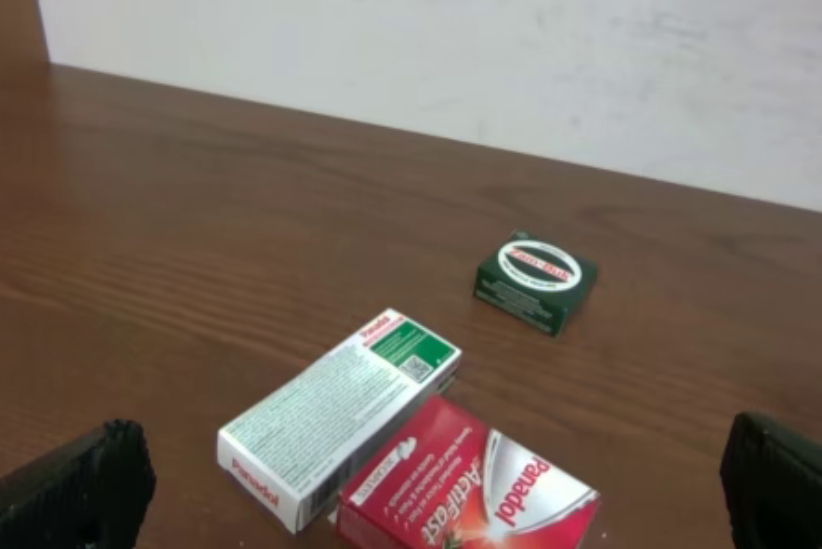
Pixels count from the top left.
By how much, and which way, is the dark green box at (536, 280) off to the side of the gripper in metres?
Answer: 0.073 right
Along the gripper's forward direction, how far do the fingertips have left to the dark green box in metres? Just the number.
Answer: 0.264
